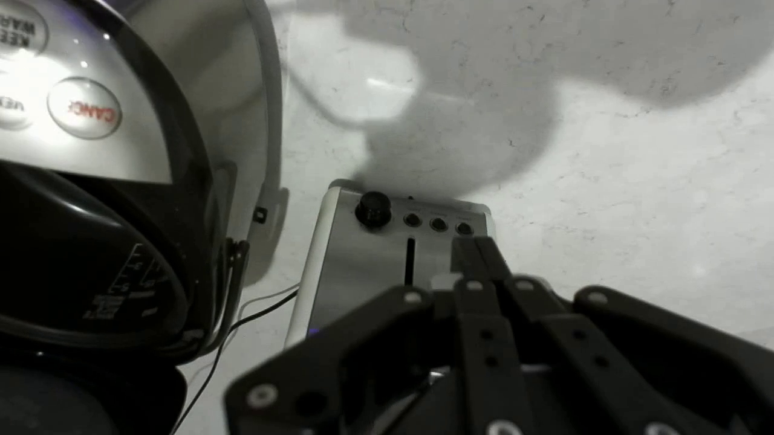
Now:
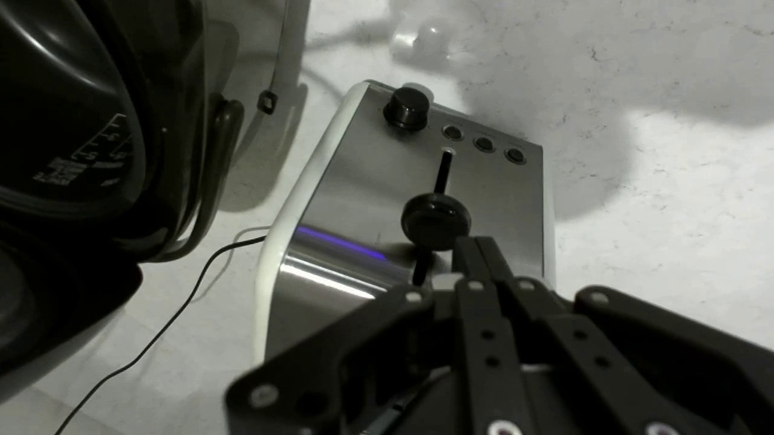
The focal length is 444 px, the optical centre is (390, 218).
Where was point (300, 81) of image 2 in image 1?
[281, 186]
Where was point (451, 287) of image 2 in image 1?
on the gripper
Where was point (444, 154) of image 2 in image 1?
[408, 241]
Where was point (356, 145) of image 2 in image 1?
[339, 249]
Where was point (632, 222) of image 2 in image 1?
[571, 252]
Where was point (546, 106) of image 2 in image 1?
[483, 180]
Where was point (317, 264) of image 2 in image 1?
hidden
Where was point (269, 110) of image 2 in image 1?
[262, 219]
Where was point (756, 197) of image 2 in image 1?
[660, 222]
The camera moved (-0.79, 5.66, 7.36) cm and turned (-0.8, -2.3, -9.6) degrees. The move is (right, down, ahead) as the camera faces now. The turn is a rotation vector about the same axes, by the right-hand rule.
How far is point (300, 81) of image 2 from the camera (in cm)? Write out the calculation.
Same point in image 1: (281, 186)
Lens distortion: small
Without the rotation = (281, 186) rotated by (0.8, 2.3, 9.6) degrees = (307, 164)
Parallax in y = 164 - 81 = 83 px
Pixels from centre = 164 - 218 = -54 px
Depth = (focal length × move down - pixels from centre × move ahead) / parallax = (444 × 5.66 - (-54) × 7.36) / 83 = (2513.04 - (-397.44)) / 83 = 2910.48 / 83 = 35.1 cm
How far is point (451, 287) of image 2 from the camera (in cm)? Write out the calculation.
Same point in image 1: it moves with the camera, so can't triangulate
Depth by eye ≈ 13.0 cm
